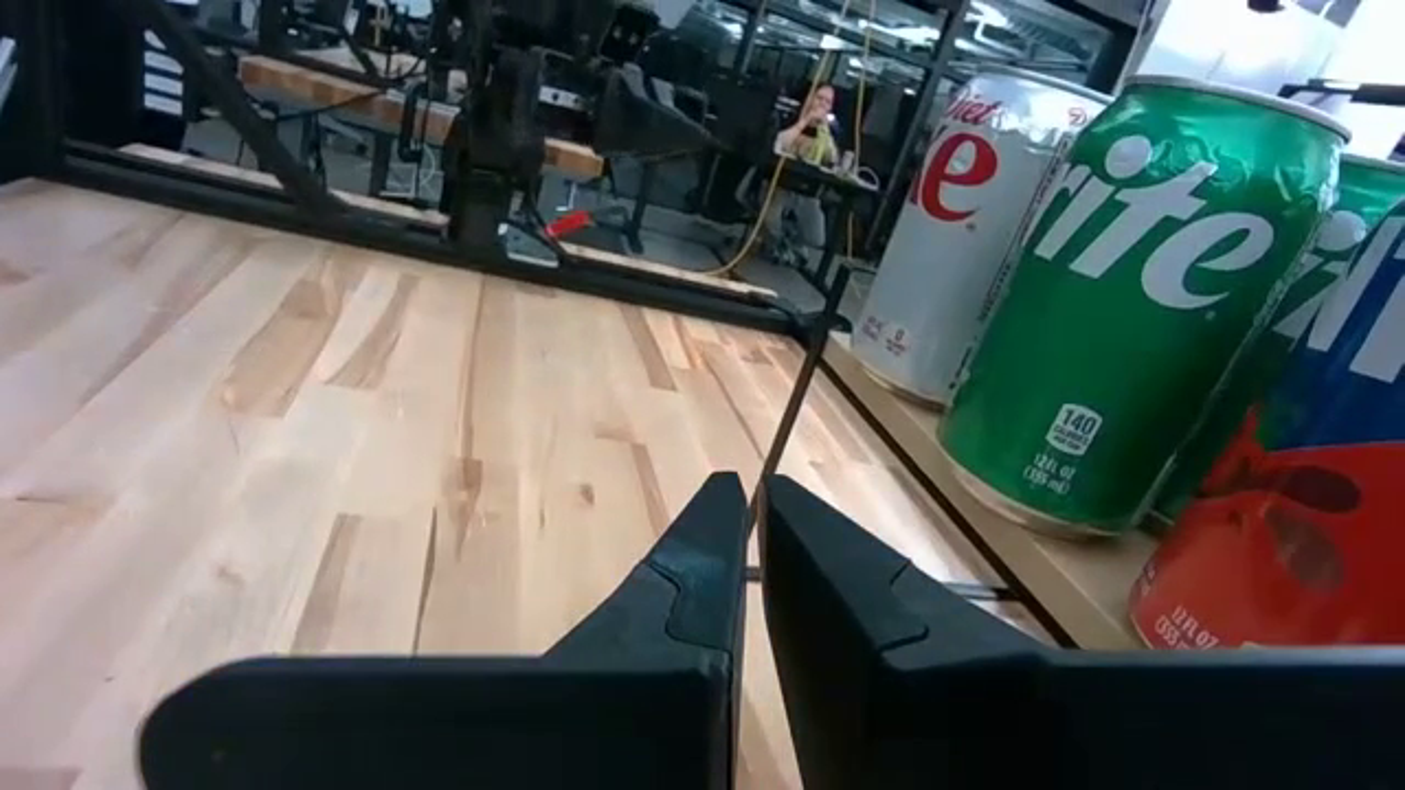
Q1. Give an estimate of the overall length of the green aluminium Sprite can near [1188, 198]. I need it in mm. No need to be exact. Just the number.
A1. 124

